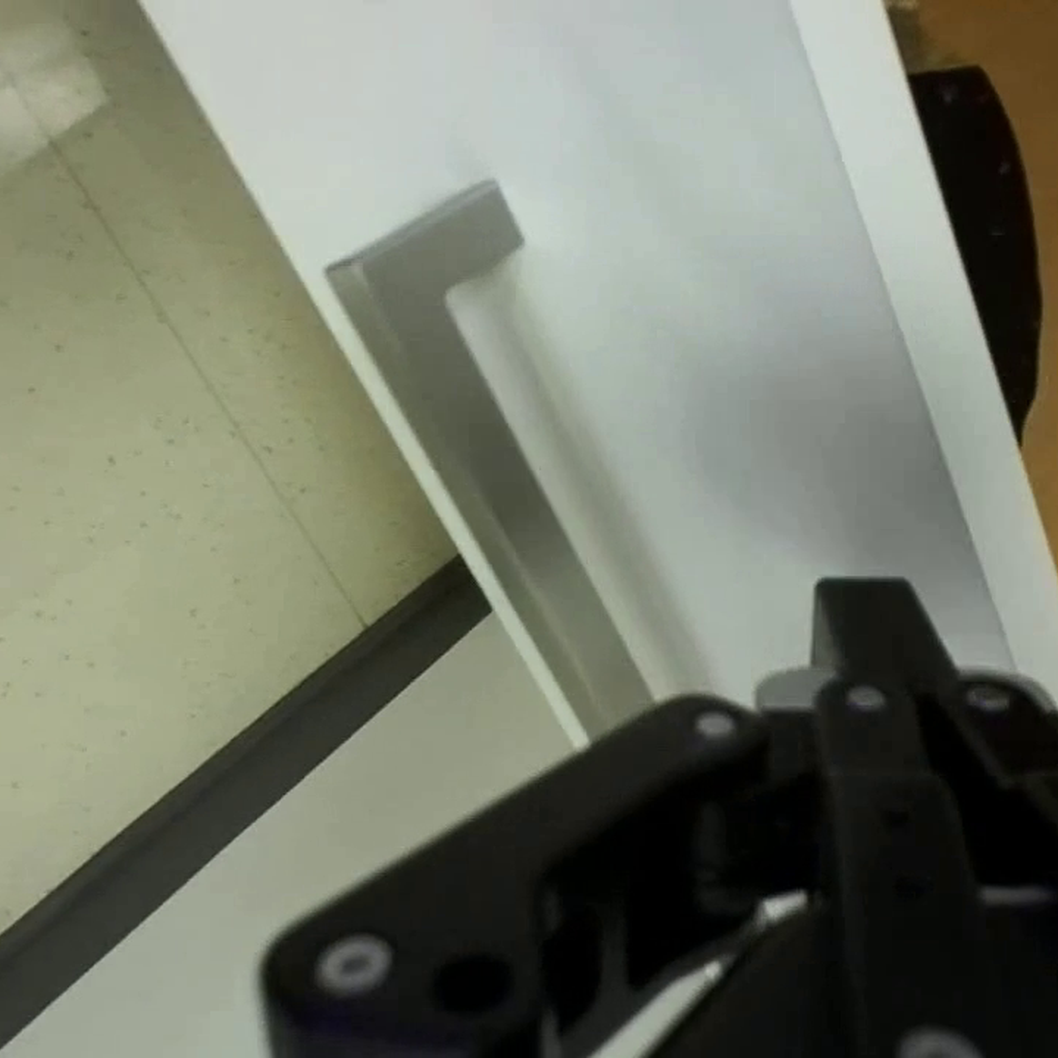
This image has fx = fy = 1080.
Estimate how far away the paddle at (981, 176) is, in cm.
39.5
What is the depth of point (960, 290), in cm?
15.9
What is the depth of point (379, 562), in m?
1.016
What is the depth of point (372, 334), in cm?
18.4
